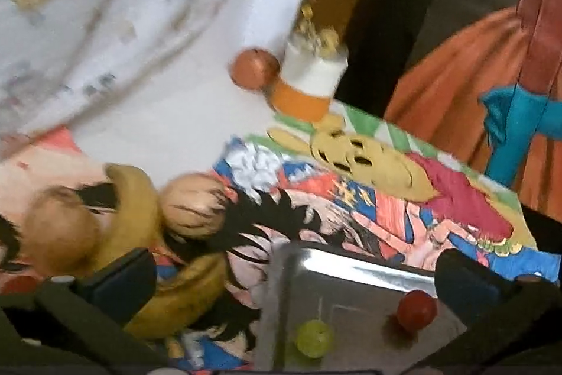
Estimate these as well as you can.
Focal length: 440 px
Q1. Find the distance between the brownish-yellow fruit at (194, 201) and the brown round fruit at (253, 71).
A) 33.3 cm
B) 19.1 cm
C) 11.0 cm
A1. A)

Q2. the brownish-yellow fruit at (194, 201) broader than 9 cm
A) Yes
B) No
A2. B)

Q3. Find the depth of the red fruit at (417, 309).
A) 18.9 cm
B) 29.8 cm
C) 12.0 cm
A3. B)

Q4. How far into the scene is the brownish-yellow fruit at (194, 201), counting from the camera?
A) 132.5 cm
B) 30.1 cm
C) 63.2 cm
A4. B)

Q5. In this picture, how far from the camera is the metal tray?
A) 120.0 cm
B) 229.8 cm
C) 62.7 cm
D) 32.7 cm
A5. D)

